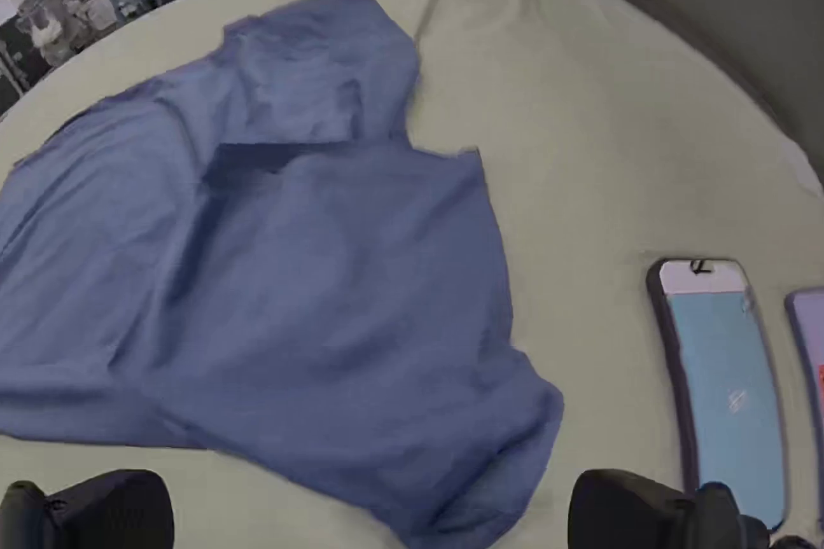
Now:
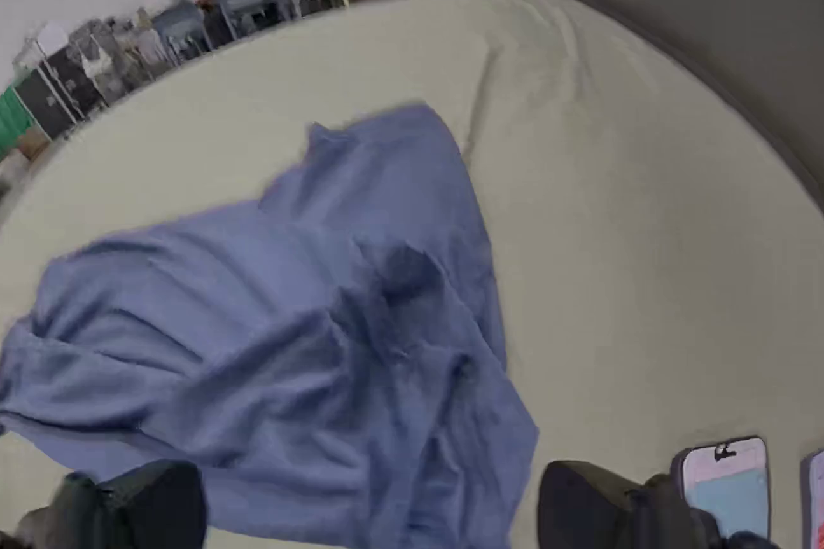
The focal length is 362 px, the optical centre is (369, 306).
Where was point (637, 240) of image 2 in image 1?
[582, 118]
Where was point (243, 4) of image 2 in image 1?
out of view
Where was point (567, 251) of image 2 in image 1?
[512, 122]
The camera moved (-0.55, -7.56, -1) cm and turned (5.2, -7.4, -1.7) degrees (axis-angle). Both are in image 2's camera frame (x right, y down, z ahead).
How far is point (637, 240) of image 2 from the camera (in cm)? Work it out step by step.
In image 1: (582, 118)
Lens distortion: too large to triangulate
Estimated depth ≈ 24.0 cm
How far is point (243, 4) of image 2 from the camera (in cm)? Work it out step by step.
In image 1: out of view, so can't triangulate
Estimated depth ≈ 207.0 cm
